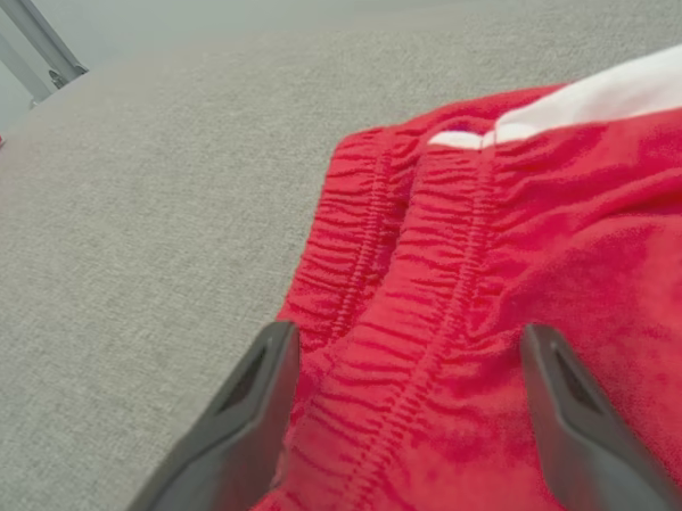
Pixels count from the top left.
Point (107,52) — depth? 100.2 centimetres
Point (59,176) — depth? 35.7 centimetres
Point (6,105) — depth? 96.8 centimetres
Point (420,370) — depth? 10.9 centimetres
